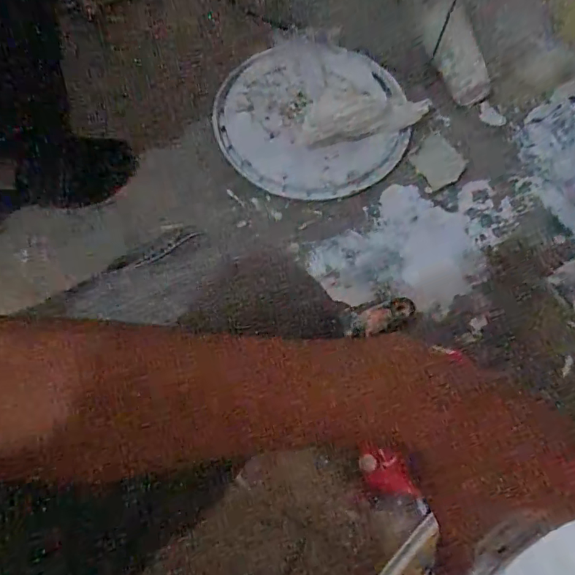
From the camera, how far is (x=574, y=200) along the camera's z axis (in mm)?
661

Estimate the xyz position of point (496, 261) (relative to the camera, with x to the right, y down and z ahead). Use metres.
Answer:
(0.293, -0.037, 0.673)

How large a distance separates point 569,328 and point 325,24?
545 mm

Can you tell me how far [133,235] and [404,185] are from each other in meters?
0.405

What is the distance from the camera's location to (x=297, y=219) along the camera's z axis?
706mm

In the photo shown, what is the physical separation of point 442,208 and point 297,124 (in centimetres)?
25.1

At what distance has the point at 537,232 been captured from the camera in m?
0.687

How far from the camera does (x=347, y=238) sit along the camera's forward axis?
2.247ft

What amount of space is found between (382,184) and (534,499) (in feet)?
1.691

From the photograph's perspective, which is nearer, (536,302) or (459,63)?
(536,302)

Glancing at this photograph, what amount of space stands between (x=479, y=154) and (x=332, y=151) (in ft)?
0.747

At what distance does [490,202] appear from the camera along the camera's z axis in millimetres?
706

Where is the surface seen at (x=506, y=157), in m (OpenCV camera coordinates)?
(0.335, -0.198, 0.734)

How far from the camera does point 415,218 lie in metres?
0.697

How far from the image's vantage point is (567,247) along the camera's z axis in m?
0.676

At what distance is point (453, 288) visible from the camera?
2.131ft

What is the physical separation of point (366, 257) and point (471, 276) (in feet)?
0.474

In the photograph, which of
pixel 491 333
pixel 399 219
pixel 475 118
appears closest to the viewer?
pixel 491 333

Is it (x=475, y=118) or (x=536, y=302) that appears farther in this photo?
(x=475, y=118)

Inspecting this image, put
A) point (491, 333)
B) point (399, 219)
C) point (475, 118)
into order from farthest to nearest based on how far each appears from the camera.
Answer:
point (475, 118) → point (399, 219) → point (491, 333)

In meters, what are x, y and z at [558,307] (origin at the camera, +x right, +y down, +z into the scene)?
(0.362, 0.027, 0.642)

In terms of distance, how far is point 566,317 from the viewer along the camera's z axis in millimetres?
636

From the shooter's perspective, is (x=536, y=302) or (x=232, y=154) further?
(x=232, y=154)
